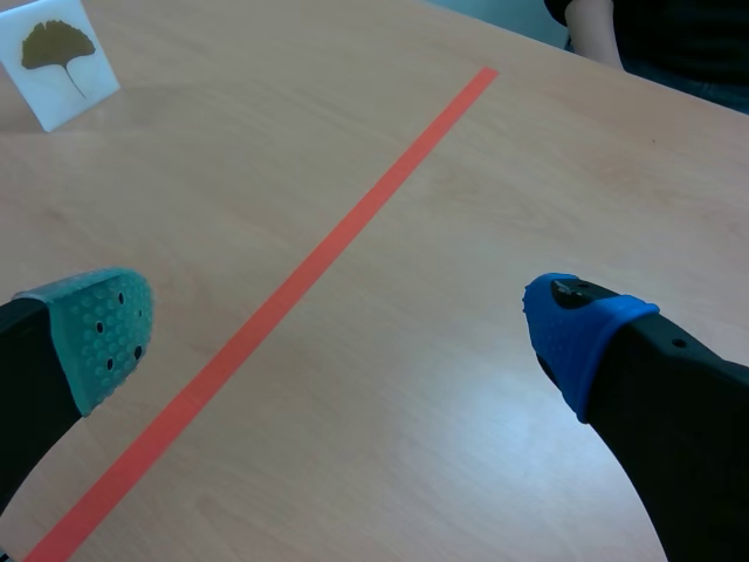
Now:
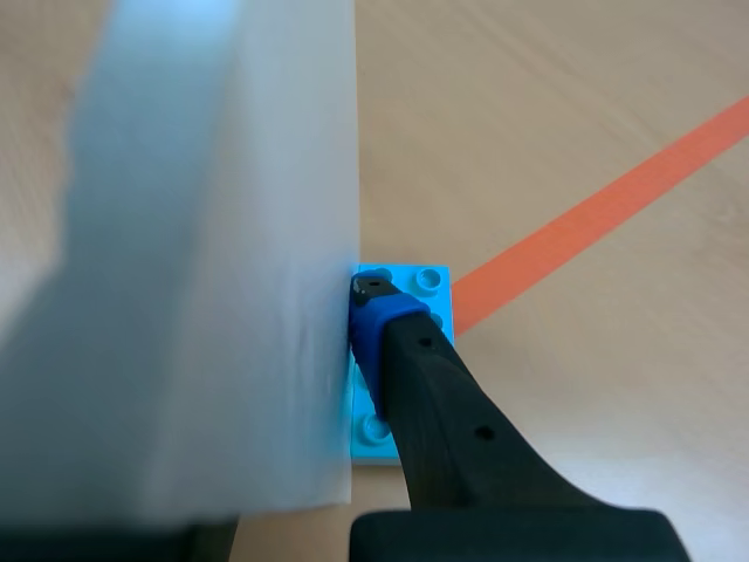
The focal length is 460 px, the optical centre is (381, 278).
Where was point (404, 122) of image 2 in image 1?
[266, 167]
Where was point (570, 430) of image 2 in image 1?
[389, 291]
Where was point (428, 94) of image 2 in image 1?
[275, 146]
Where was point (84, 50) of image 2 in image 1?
[43, 176]
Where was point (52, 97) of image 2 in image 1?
[40, 212]
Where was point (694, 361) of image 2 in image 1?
[440, 244]
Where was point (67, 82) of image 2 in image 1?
[44, 200]
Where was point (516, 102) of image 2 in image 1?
[327, 137]
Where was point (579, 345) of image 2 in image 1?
[386, 254]
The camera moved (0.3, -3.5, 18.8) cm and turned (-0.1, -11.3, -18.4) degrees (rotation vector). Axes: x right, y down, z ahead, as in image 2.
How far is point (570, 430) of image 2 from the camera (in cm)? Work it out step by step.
In image 1: (389, 291)
Lens distortion: small
Corrected for the turn = (389, 291) rotated by (0.1, 11.3, 18.4) degrees = (475, 307)
Parallax in y = 307 − 430 = -123 px
Pixels from centre = 307 − 278 = 29 px
Depth = (focal length × move down − pixels from centre × move ahead) ÷ parallax = (460 × (-3.5) − 29 × 18.8) ÷ (-123) = (-1610 − 545.2) ÷ (-123) = -2155.2 ÷ (-123) = 17.5 cm
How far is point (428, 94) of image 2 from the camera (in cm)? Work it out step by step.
In image 1: (275, 146)
Lens distortion: small
Corrected for the turn = (275, 146) rotated by (0.1, 11.3, 18.4) degrees = (412, 135)
Parallax in y = 135 − 94 = 41 px
Pixels from centre = 135 − 278 = -143 px
Depth = (focal length × move down − pixels from centre × move ahead) ÷ parallax = (460 × (-3.5) − (-143) × 18.8) ÷ 41 = (-1610 − (-2688.4)) ÷ 41 = 1078.4 ÷ 41 = 26.3 cm
